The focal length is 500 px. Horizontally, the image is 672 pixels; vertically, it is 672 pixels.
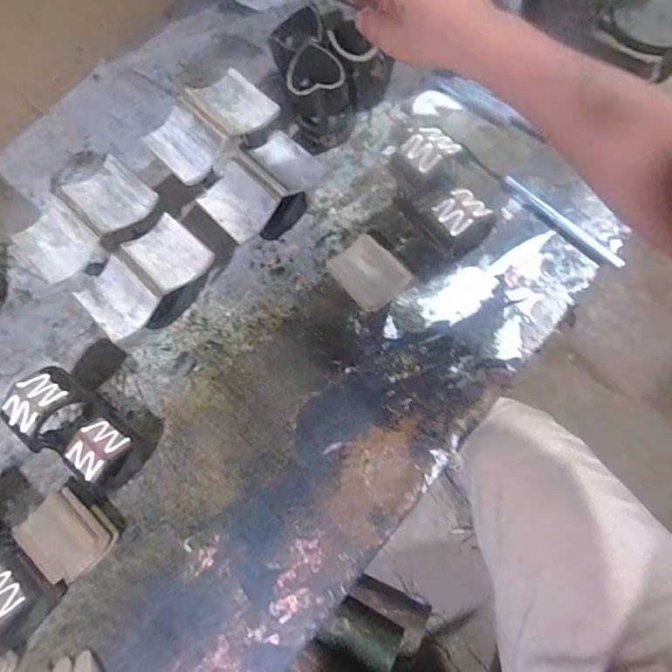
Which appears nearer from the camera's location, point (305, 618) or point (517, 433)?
point (305, 618)

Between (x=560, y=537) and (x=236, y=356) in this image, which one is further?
(x=236, y=356)

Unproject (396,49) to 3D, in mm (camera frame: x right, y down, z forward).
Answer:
(49, -233, 409)

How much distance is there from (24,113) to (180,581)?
26.38 inches

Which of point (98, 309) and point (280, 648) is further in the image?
point (98, 309)

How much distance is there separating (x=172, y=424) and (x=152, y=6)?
25.12 inches

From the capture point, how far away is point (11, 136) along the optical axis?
72.2 cm

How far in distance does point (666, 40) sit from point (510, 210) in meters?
0.621

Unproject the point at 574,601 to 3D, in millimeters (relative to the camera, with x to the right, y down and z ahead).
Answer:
(223, 249, 472)

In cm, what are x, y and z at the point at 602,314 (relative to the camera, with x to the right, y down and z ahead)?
(53.0, -4.3, 100.3)

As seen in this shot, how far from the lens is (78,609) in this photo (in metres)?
0.485

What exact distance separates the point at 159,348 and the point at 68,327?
0.124 m

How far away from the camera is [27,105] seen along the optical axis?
718 millimetres

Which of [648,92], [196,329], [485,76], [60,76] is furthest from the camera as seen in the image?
[60,76]

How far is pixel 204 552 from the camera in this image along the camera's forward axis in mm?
495

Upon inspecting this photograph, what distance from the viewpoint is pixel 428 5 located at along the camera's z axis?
37.0cm

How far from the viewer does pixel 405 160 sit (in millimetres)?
516

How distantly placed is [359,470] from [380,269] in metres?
0.217

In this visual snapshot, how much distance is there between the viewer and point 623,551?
0.470m

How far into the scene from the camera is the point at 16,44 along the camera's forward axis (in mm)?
674

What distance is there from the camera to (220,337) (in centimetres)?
58.2

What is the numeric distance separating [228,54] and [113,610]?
717mm

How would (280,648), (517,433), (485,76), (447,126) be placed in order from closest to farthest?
(485,76) < (280,648) < (517,433) < (447,126)
